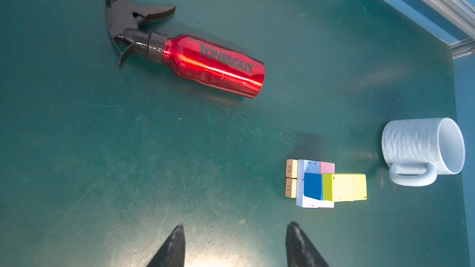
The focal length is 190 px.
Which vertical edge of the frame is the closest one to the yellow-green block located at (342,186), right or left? right
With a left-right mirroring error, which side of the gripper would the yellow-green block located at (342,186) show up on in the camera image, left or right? left
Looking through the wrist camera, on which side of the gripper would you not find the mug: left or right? left
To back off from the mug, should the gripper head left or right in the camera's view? left
